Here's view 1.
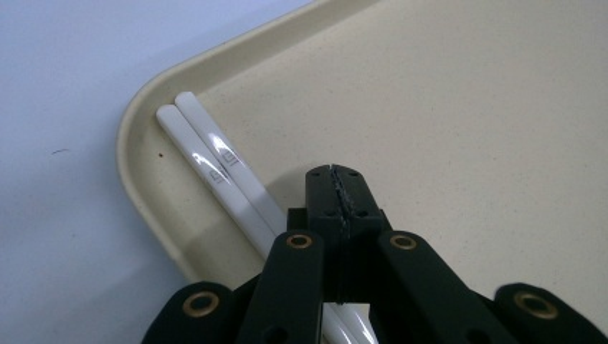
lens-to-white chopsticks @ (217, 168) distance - 107 millimeters
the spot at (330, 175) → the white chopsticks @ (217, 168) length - 41 millimeters
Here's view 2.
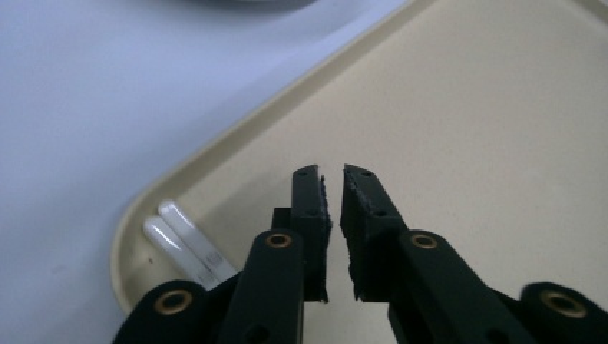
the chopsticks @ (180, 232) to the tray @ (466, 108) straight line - 174 millimeters
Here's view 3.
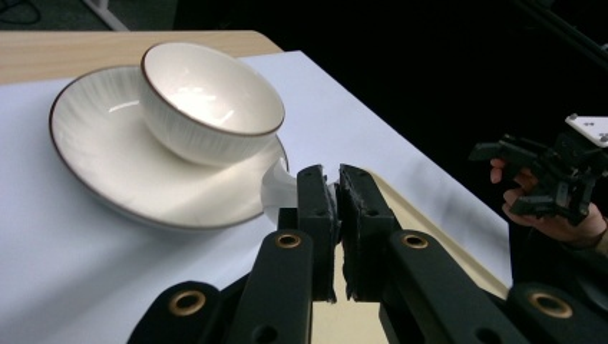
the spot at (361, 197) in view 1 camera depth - 81 millimeters
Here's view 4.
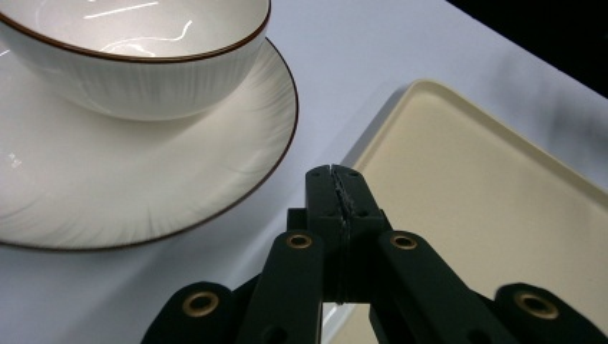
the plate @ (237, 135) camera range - 182 millimeters
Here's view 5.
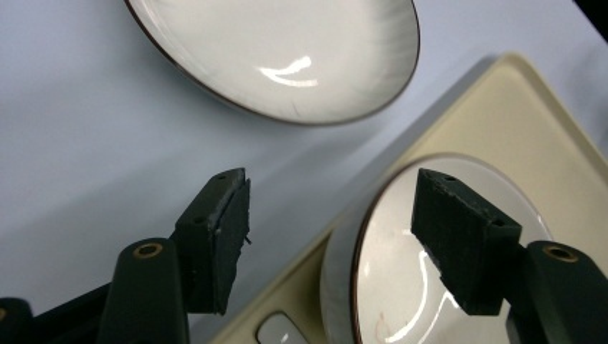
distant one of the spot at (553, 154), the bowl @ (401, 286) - The spot at (553, 154)
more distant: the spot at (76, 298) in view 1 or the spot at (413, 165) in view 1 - The spot at (413, 165) in view 1
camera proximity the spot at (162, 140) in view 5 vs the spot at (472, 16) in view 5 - The spot at (162, 140) in view 5
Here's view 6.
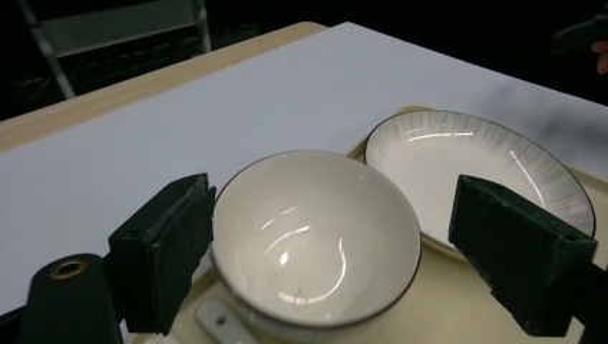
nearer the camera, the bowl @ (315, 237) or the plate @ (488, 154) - The bowl
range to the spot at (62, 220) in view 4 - 127 millimeters
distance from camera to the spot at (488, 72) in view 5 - 263 millimeters
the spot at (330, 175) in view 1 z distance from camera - 91 millimeters
